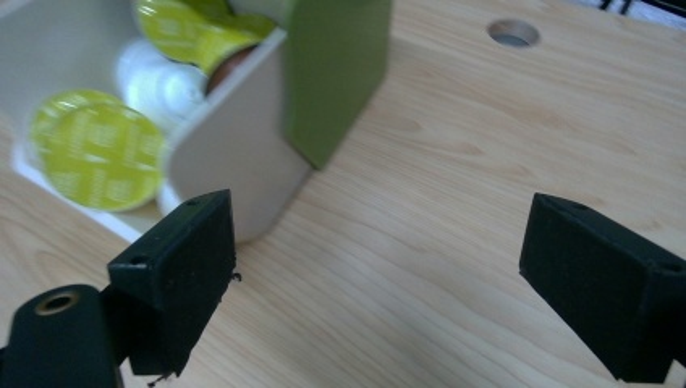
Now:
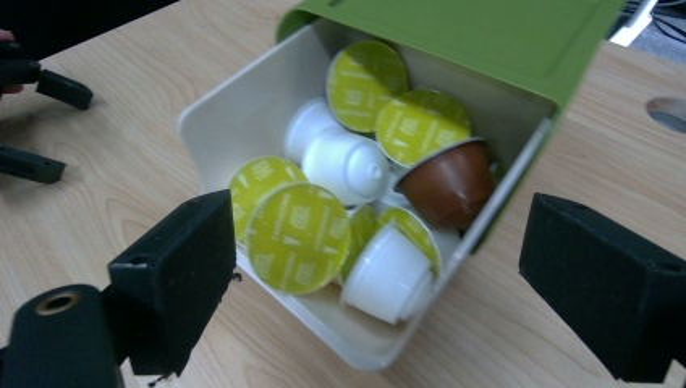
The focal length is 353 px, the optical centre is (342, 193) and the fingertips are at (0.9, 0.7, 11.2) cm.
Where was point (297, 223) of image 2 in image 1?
[100, 141]
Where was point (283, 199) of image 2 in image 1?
[79, 118]
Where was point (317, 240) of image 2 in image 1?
[128, 157]
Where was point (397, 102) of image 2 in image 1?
[216, 29]
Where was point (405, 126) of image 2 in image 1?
[222, 50]
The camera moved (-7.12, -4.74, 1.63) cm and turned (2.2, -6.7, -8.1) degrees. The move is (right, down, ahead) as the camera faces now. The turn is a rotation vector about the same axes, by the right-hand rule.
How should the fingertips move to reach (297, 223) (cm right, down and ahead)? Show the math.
In image 1: (100, 141)
Lens distortion: small
With the camera's turn undone = (100, 141) rotated by (-2.2, 6.7, 8.1) degrees = (165, 129)
Parallax in x = 165 - 297 = -132 px
Pixels from centre = 165 - 342 = -177 px
Depth = (focal length * move right - pixels from centre * move ahead) / parallax = (353 * (-7.12) - (-177) * 1.63) / (-132) = (-2513.36 - (-288.51)) / (-132) = -2224.85 / (-132) = 16.9 cm
Right of the camera = (x - centre x) * depth / focal length = (297 - 342) * 16.9 / 353 = -2.2 cm
Down from the camera = (y - centre y) * depth / focal length = (223 - 193) * 16.9 / 353 = 1.4 cm
From the fingertips = (right, down, depth) - fingertips = (-2.2, 1.4, 16.9) - (0.9, 0.7, 11.2) = (-3.1, 0.7, 5.7) cm
Would closing now pinch that exact spot? no
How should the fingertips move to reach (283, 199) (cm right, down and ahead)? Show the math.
In image 1: (79, 118)
Lens distortion: small
With the camera's turn undone = (79, 118) rotated by (-2.2, 6.7, 8.1) degrees = (151, 106)
Parallax in x = 151 - 283 = -132 px
Pixels from centre = 151 - 342 = -191 px
Depth = (focal length * move right - pixels from centre * move ahead) / parallax = (353 * (-7.12) - (-191) * 1.63) / (-132) = (-2513.36 - (-311.33)) / (-132) = -2202.03 / (-132) = 16.7 cm
Right of the camera = (x - centre x) * depth / focal length = (283 - 342) * 16.7 / 353 = -2.8 cm
Down from the camera = (y - centre y) * depth / focal length = (199 - 193) * 16.7 / 353 = 0.3 cm
From the fingertips = (right, down, depth) - fingertips = (-2.8, 0.3, 16.7) - (0.9, 0.7, 11.2) = (-3.7, -0.4, 5.5) cm
Would closing now pinch that exact spot? no
